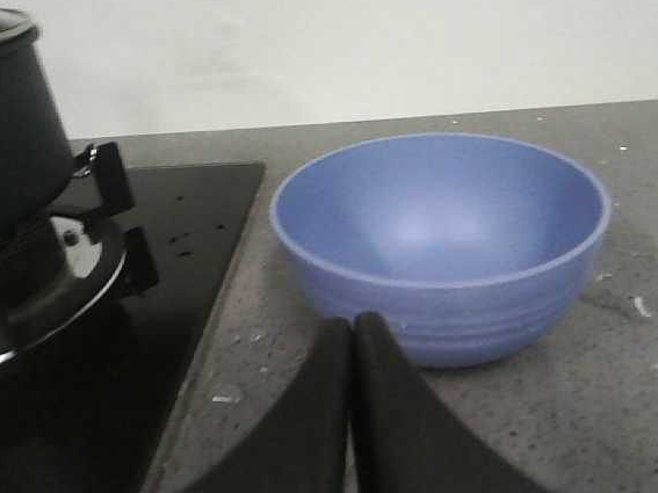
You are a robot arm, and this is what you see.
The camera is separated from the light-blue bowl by 12.9 inches.
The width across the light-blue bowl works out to 4.7 inches.
